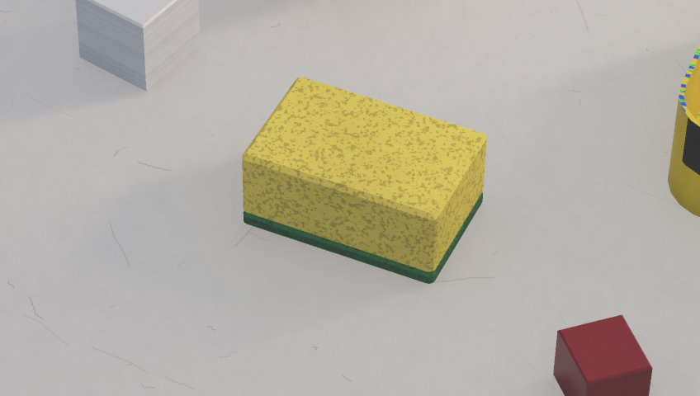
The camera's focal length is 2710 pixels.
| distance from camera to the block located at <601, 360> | 1.07 metres |
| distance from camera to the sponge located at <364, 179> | 1.12 metres |
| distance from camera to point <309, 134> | 1.14 metres |
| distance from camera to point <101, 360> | 1.10 metres |
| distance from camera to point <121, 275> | 1.13 metres |
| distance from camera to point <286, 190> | 1.13 metres |
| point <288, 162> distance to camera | 1.13 metres |
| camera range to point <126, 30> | 1.20 metres |
